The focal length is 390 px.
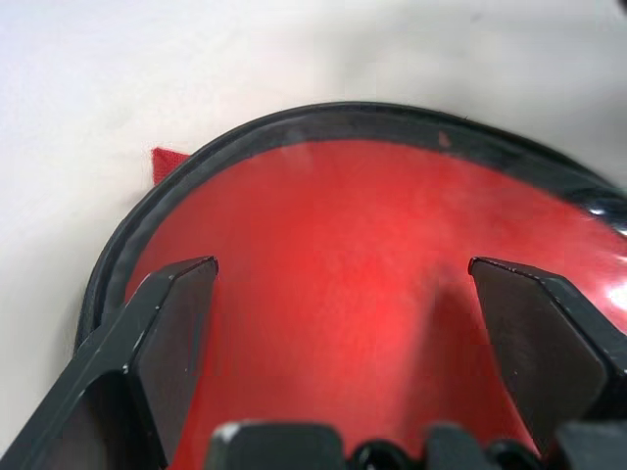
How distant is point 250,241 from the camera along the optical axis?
11.7 centimetres

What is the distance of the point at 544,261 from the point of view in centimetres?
11.8

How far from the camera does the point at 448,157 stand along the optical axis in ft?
0.473

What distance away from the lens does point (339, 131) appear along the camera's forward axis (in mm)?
149

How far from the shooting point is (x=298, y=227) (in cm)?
12.2

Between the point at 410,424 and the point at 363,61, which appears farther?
the point at 363,61

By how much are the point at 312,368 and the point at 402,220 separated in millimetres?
56

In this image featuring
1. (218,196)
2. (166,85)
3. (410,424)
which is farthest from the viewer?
(166,85)

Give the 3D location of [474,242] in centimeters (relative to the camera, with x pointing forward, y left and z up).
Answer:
(12.2, -5.1, -0.1)

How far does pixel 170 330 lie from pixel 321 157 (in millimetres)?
90

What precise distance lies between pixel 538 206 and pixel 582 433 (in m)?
0.097

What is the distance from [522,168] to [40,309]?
0.560 ft

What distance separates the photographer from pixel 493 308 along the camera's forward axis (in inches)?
3.63

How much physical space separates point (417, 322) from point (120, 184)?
12.1 cm

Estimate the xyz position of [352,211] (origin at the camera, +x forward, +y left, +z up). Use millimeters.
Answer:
(127, -13, 9)

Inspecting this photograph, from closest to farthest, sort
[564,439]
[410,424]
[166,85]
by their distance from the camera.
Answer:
[564,439], [410,424], [166,85]

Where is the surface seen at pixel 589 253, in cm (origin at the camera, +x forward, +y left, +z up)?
(12.1, -8.8, -0.4)

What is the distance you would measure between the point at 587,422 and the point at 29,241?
16.2 centimetres

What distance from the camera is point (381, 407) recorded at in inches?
3.67

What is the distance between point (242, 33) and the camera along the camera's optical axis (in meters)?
0.213

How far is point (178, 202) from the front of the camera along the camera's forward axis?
12.4 cm

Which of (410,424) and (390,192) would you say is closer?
(410,424)

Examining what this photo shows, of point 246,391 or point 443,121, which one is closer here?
point 246,391
